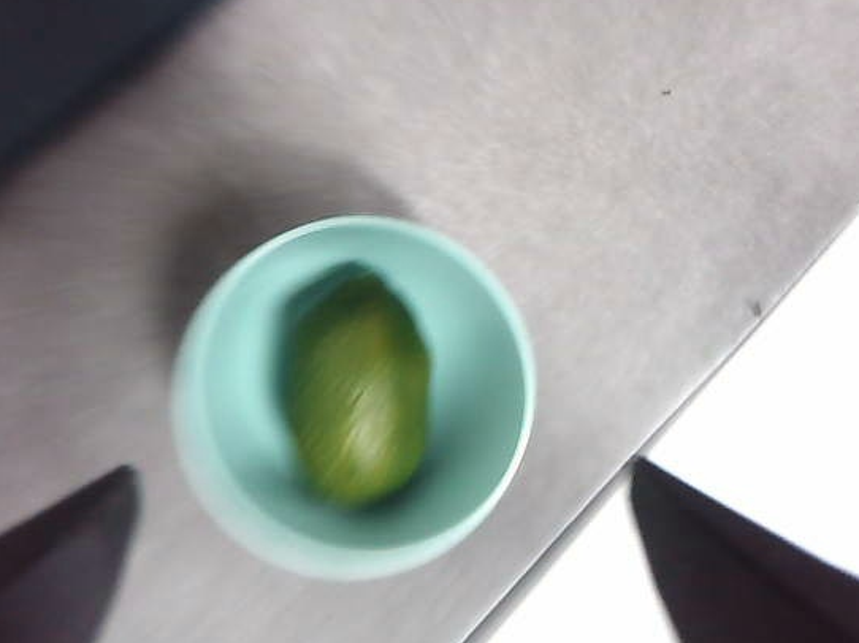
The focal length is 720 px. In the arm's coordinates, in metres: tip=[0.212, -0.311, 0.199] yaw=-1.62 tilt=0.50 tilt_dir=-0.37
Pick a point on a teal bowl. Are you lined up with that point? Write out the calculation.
Teal bowl: at (241, 414)
Spot straight below the gripper: (325, 435)
Gap right in the picture ≈ -0.029 m
Gap up in the picture ≈ 0.008 m
Picture right, in the arm's axes = (cos(yaw), sin(yaw)) = (cos(-1.62), sin(-1.62)) = (-0.049, -0.999)
Picture up, in the arm's axes = (-sin(yaw), cos(yaw)) = (0.999, -0.049)
Move = gap right × picture right + gap up × picture up = -0.029 × (-0.049, -0.999) + 0.008 × (0.999, -0.049) = (0.009, 0.029) m
Target = tip + move = (0.212, -0.311) + (0.009, 0.029) = (0.221, -0.282) m
Length of the move = √(0.009² + 0.029²) = 0.030 m
Lined up (within 0.02 m)? 0.030 ≥ 0.02, so no
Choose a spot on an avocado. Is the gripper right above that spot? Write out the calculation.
Avocado: at (358, 361)
Spot straight below the gripper: (325, 435)
Gap right in the picture ≈ 0.012 m
Gap up in the picture ≈ 0.026 m
Picture right, in the arm's axes = (cos(yaw), sin(yaw)) = (cos(-1.62), sin(-1.62)) = (-0.049, -0.999)
Picture up, in the arm's axes = (-sin(yaw), cos(yaw)) = (0.999, -0.049)
Move = gap right × picture right + gap up × picture up = 0.012 × (-0.049, -0.999) + 0.026 × (0.999, -0.049) = (0.025, -0.013) m
Target = tip + move = (0.212, -0.311) + (0.025, -0.013) = (0.237, -0.324) m
Length of the move = √(0.025² + (-0.013)²) = 0.028 m
Lined up (within 0.02 m)? 0.028 ≥ 0.02, so no
